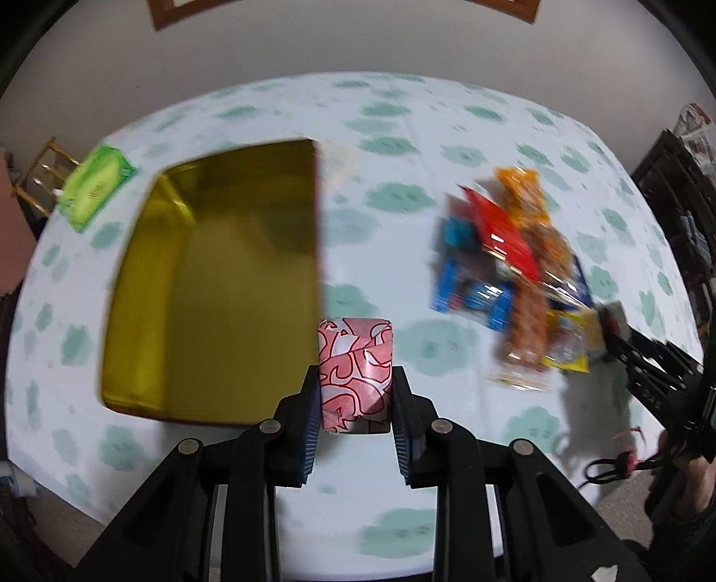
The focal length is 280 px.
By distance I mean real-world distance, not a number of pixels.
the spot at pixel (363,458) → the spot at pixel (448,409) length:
7.0 centimeters
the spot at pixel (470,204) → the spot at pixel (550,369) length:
16.2 centimeters
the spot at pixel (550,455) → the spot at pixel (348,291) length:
22.4 centimeters
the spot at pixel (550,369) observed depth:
19.2 centimeters
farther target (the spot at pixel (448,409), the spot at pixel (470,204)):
the spot at pixel (470,204)
